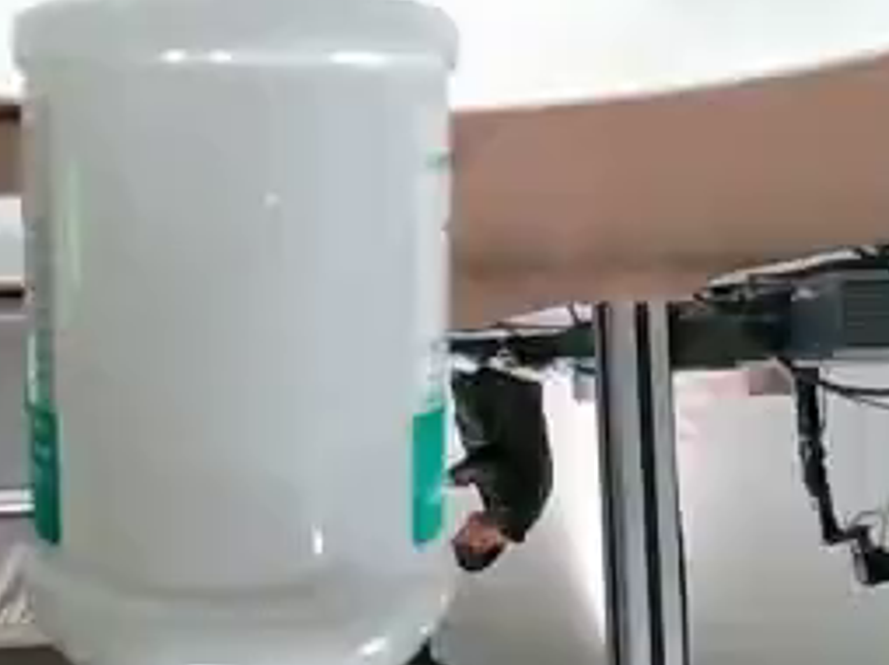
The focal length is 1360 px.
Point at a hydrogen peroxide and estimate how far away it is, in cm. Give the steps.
Location: (236, 411)
Opposite edges: (33, 486), (442, 486)
Span in pixels = 442 - 33 = 409 px
Actual span: about 4.0 cm
Depth = focal length * actual span / span in pixels = 1360 * 4.0 / 409 = 13.3 cm
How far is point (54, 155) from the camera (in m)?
0.128
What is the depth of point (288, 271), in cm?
12.3
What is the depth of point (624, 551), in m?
0.927
